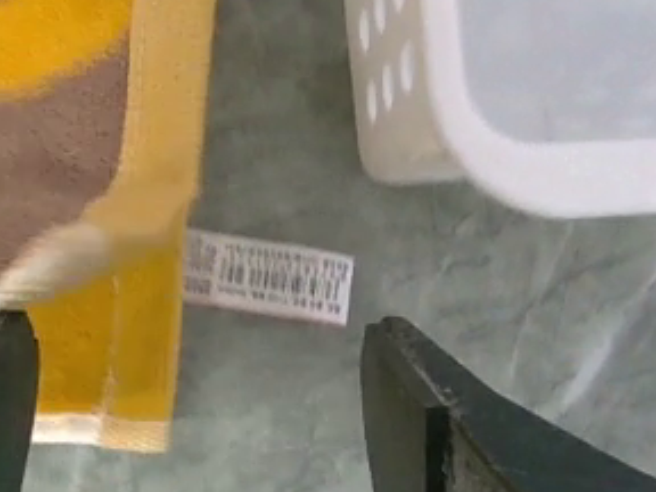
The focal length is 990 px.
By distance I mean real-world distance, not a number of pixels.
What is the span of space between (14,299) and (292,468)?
0.071 meters

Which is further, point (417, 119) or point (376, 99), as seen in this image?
point (376, 99)

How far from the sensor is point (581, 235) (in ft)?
0.776

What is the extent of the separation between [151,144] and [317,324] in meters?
0.055

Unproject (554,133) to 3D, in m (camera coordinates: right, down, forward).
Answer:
(0.052, -0.026, 0.235)

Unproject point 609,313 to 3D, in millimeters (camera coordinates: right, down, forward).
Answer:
(64, 15, 237)

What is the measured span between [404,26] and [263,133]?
0.195 feet

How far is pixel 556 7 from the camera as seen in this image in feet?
0.776

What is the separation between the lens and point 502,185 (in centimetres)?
14.4

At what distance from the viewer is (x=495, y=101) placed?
232mm

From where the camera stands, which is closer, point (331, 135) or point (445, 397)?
point (445, 397)

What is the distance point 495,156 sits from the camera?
144 millimetres

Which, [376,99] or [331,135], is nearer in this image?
[376,99]

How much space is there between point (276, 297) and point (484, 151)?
88 millimetres

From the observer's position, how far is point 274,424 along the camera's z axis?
0.219m

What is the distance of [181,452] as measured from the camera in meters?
0.215

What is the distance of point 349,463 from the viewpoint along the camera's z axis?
0.222 meters
